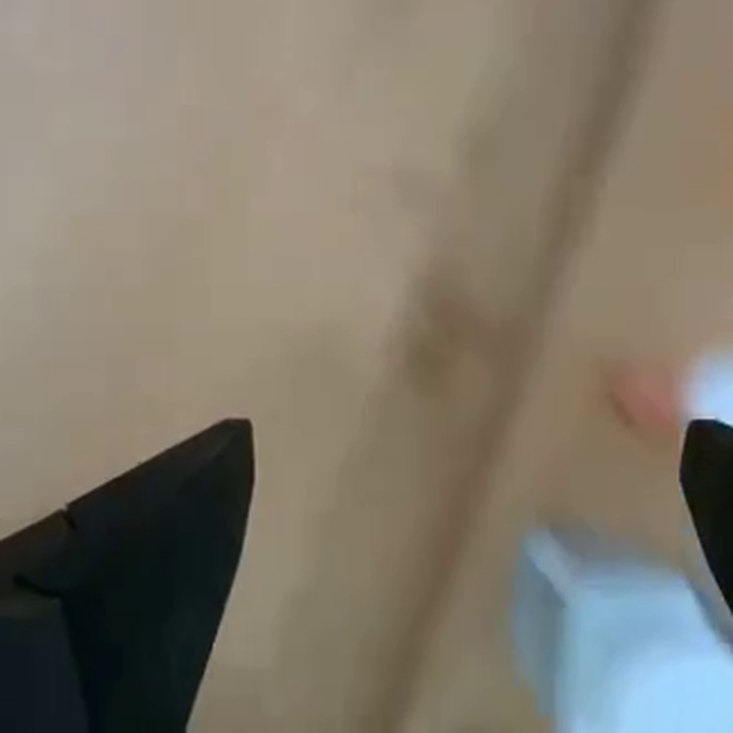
the white bottle at (628, 664) left or right of hand ... right
gripper line to the white bottle at (628, 664), vertical (wrist cam) (cm; use signs: + is down) ... 8.4
depth to the white bottle at (628, 664) (cm) ... 18.1
